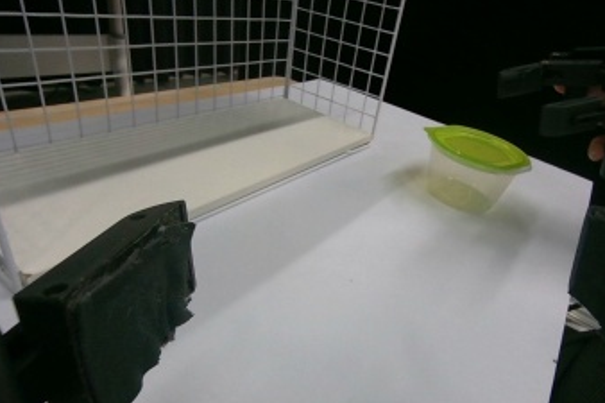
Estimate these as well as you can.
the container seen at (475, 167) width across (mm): 102
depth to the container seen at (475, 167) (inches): 15
